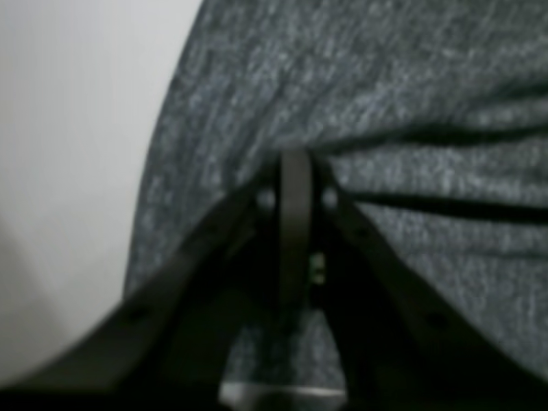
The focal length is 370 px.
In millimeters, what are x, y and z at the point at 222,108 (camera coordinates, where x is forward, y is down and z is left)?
(103, -27, 14)

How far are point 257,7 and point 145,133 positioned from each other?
0.047m

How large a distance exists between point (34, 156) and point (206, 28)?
0.059m

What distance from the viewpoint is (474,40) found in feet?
0.355

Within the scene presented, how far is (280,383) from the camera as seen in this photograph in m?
0.107

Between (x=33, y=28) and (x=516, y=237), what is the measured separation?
153 millimetres

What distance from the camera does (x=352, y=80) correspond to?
105mm

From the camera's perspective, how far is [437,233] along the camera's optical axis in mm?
113

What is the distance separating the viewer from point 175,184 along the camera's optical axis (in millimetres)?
105

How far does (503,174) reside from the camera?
0.111 m

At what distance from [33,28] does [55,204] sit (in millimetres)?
48

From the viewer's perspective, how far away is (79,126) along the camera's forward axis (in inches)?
4.12

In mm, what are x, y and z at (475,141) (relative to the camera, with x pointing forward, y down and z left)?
(110, -19, -61)

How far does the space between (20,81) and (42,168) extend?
0.96 inches

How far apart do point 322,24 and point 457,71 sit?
4.2 cm

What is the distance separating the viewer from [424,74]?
0.105 meters

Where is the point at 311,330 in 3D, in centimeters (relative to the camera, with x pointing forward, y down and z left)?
(10.6, 3.5, -1.1)

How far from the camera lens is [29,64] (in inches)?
4.04
